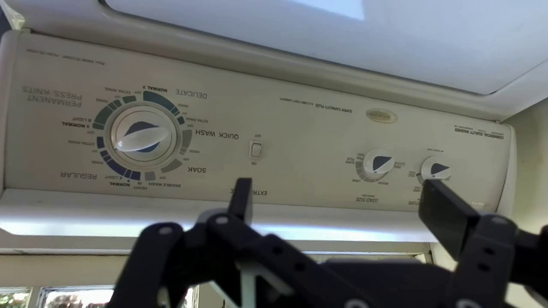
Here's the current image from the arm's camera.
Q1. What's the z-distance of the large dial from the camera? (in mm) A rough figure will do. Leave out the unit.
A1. 299

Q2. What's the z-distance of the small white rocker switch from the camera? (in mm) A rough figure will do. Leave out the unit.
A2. 365

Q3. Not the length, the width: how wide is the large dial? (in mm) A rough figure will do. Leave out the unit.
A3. 89

